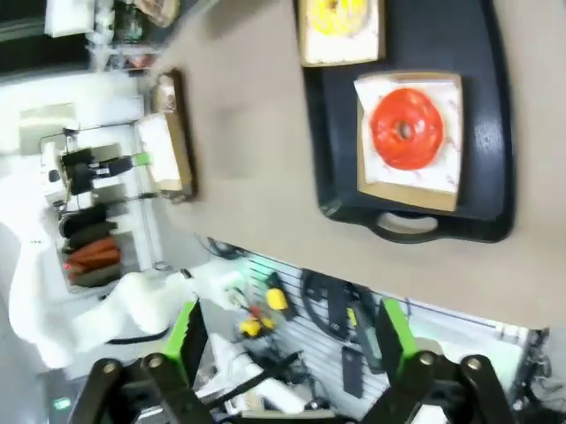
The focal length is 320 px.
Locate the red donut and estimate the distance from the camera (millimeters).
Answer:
(406, 128), 329 millimeters

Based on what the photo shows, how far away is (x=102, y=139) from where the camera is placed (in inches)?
140.61

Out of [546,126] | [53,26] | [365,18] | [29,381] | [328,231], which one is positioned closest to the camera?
[546,126]

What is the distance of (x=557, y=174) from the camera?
0.239m

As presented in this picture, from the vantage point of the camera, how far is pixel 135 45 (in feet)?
7.624

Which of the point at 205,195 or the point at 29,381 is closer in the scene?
the point at 205,195

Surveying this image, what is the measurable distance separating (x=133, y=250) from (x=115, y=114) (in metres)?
1.861

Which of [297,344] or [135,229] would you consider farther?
[135,229]

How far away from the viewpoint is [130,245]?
4.047m

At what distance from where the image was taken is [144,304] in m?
0.892

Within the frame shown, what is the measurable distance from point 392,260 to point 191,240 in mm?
3162

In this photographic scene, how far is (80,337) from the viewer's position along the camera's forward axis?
766 millimetres

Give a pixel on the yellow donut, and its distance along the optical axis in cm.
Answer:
[340,18], 35.1 cm

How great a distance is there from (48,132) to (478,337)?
173.65 inches

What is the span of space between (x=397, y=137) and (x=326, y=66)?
17.5cm

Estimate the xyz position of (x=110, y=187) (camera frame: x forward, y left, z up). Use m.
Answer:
(3.769, 2.275, 0.409)

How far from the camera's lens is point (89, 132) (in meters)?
3.455

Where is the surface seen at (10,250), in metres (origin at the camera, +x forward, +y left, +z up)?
(2.960, 3.461, -0.399)

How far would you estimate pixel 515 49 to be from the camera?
0.777 feet
